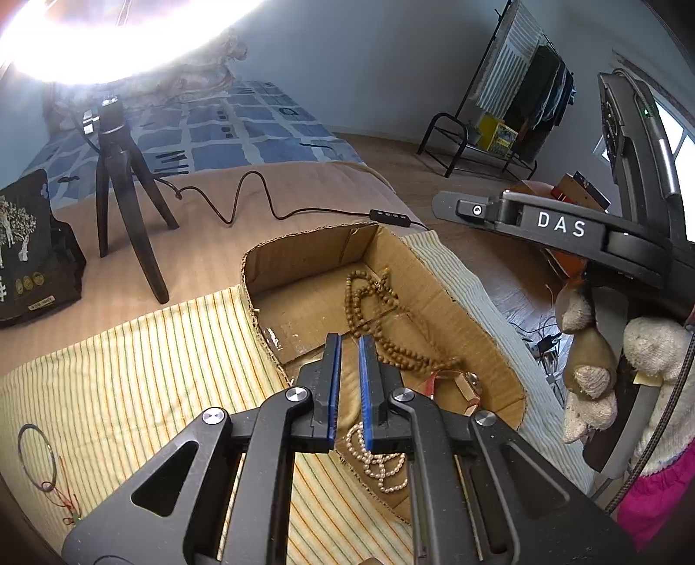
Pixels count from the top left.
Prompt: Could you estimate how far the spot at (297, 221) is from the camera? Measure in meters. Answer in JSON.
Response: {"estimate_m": 0.365}

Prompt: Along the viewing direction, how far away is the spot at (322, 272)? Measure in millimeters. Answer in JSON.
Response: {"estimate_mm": 300}

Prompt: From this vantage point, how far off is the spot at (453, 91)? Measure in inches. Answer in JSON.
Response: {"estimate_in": 65.8}

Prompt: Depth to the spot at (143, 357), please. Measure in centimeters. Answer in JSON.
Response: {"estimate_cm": 18.1}

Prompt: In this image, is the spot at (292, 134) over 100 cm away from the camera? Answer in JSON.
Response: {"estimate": false}

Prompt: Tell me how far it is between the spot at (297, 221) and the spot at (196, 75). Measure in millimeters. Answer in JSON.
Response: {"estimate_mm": 793}

